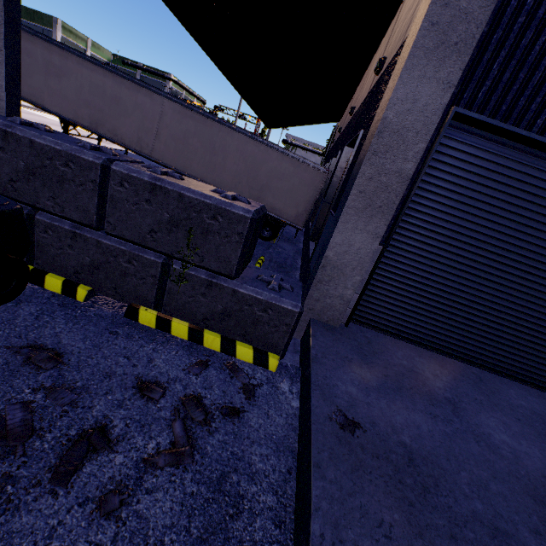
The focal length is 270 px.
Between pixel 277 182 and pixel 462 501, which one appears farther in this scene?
pixel 277 182

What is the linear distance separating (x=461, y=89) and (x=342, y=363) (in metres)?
3.90

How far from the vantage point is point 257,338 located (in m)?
3.95

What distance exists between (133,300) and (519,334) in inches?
249

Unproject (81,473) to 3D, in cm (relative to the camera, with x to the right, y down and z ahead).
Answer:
(-142, 148, 202)

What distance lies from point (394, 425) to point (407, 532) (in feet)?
3.43

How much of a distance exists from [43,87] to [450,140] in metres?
16.2

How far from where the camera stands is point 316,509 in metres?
1.95

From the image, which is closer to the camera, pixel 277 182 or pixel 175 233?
pixel 175 233

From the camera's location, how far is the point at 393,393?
11.4ft

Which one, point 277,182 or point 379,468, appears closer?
point 379,468

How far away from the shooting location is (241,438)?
105 inches

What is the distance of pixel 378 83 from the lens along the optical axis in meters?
6.86

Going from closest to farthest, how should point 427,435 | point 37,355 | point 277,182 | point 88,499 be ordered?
point 88,499
point 37,355
point 427,435
point 277,182

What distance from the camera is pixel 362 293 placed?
4.50 m

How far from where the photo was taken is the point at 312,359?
3.56 metres

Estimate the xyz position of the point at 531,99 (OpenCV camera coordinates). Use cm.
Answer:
(328, -221, 347)

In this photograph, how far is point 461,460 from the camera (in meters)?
2.81

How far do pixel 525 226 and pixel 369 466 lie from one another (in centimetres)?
417

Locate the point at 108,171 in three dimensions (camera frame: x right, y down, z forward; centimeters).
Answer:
(-211, -131, 351)

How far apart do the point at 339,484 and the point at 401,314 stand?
3.29m

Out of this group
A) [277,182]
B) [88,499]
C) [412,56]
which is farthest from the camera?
[277,182]

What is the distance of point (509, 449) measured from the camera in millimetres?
3215
